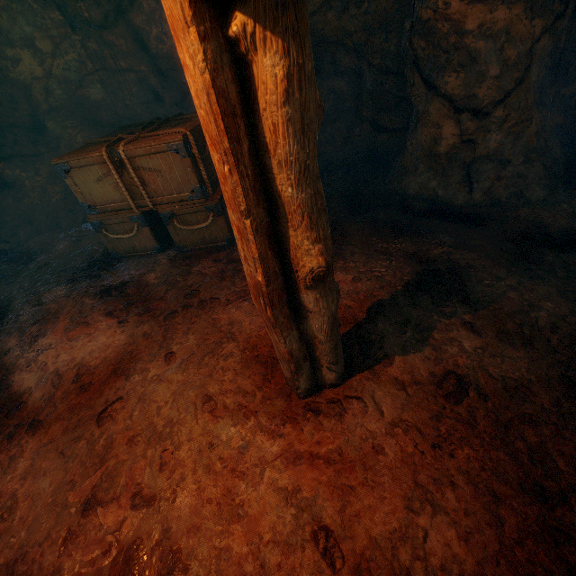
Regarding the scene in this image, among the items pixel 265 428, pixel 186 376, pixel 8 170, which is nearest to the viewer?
pixel 265 428

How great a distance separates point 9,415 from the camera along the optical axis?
2957 mm

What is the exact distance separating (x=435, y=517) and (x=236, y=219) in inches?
83.8

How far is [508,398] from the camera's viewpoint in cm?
222

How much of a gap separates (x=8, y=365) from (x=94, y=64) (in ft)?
22.3

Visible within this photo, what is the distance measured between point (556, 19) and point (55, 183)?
953 centimetres

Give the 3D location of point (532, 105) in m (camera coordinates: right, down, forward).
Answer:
(3.32, -2.47, 3.91)

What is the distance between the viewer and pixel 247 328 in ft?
10.8

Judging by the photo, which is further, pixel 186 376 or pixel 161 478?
pixel 186 376

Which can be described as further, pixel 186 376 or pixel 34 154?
pixel 34 154

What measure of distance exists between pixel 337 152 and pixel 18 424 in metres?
6.78

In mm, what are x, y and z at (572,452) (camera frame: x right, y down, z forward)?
(1859, 1072, 1880)

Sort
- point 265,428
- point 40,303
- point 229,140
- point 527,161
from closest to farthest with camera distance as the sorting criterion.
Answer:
point 229,140, point 265,428, point 527,161, point 40,303

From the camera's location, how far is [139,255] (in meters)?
5.04

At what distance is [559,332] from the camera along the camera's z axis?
258 cm

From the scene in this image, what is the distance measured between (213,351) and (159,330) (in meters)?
0.88

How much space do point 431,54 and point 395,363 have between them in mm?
4229

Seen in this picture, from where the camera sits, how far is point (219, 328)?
336cm

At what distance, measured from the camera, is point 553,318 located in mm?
2666

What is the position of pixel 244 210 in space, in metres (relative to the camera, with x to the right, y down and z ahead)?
(-0.21, -0.37, 1.37)

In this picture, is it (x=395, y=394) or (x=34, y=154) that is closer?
(x=395, y=394)

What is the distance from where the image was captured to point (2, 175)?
6508 mm

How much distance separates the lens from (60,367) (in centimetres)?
325
